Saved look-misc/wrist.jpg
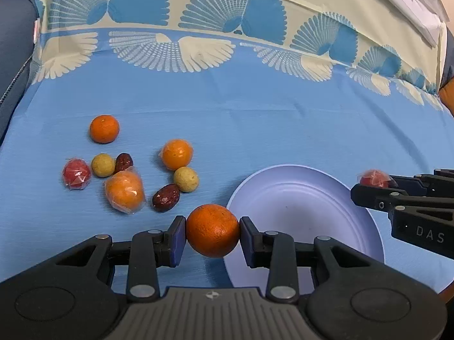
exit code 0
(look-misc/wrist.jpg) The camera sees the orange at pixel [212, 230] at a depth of 13.5 centimeters.
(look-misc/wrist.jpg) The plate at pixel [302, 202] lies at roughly 27.1 centimeters from the camera.
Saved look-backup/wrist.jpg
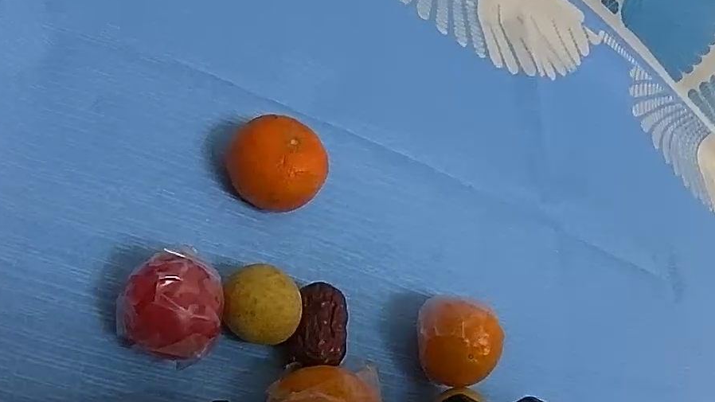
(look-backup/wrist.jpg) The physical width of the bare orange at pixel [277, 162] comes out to 3.7 centimeters.
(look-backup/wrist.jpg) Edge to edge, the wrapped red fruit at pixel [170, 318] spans 3.2 centimeters.
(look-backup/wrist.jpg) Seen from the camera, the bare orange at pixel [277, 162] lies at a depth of 20.8 centimeters.
